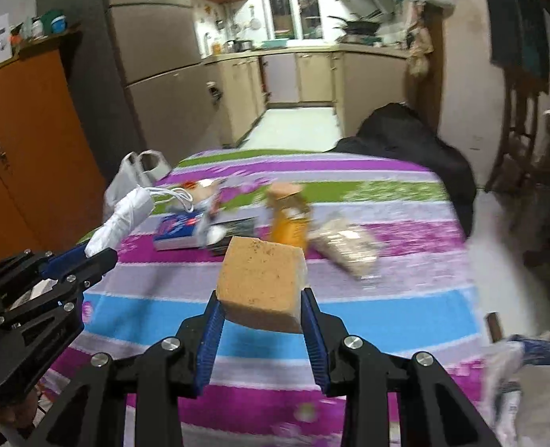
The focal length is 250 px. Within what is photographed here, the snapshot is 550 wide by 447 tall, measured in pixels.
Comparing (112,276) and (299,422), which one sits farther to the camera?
(112,276)

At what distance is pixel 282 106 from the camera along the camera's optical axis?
112.46 inches

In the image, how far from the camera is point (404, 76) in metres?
1.164

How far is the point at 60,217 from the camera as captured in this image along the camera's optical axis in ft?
1.981

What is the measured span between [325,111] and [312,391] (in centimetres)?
287.6

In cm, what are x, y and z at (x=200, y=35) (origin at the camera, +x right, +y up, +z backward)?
(-71.9, 193.7, -185.3)

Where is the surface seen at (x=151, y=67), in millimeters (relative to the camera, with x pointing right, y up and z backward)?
(-461, 610, -701)

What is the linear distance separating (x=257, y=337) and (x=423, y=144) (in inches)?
47.82

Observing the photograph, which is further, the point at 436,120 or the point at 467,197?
the point at 436,120

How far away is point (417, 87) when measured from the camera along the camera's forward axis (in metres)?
1.134

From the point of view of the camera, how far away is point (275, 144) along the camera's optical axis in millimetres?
1931

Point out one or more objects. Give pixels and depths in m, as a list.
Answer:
- tan sponge-like block [262, 283]: 0.102 m

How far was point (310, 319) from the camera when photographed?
3.61 inches

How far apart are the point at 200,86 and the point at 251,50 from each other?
1.945 metres

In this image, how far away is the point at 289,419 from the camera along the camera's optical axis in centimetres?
14.4

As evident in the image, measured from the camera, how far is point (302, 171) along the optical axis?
1.436 ft

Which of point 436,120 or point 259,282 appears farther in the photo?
point 436,120

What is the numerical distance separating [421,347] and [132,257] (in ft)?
1.234
